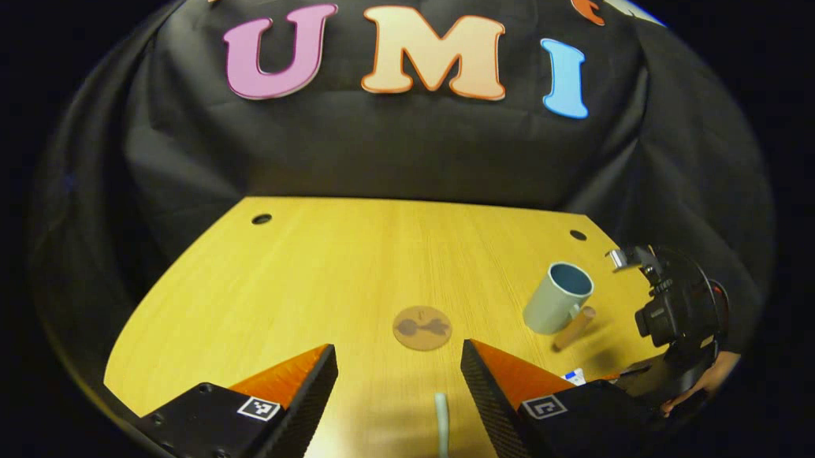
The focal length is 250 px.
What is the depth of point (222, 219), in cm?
53.9
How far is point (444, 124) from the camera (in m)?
0.561
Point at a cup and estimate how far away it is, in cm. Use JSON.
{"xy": [558, 297], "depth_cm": 26.7}
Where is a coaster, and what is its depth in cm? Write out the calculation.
Location: (422, 328)
Endpoints: (392, 328), (452, 328)
Span in pixels = 452 - 392 = 60 px
Real span ≈ 7.9 cm
Distance from the camera = focal length * real span / span in pixels = 250 * 7.9 / 60 = 32.9 cm
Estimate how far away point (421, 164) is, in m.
0.628
